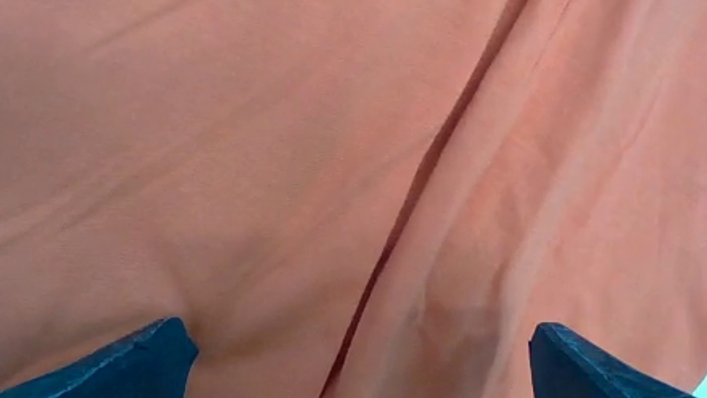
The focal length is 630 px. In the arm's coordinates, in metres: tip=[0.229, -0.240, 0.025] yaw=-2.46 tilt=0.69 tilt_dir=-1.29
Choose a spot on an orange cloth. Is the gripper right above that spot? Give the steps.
Orange cloth: at (366, 124)
Going straight down, the gripper lands at: (352, 331)
Offset right in the picture ≈ 0.004 m
Offset up in the picture ≈ 0.048 m
Picture right, in the arm's axes = (cos(yaw), sin(yaw)) = (cos(-2.46), sin(-2.46)) = (-0.777, -0.630)
Picture up, in the arm's axes = (-sin(yaw), cos(yaw)) = (0.630, -0.777)
Move = offset right × picture right + offset up × picture up = 0.004 × (-0.777, -0.630) + 0.048 × (0.630, -0.777) = (0.027, -0.040) m
Target = tip + move = (0.229, -0.240) + (0.027, -0.040) = (0.256, -0.280) m
Distance to move = √(0.027² + (-0.040)²) = 0.048 m
Lined up (within 0.02 m)? 0.048 ≥ 0.02, so no
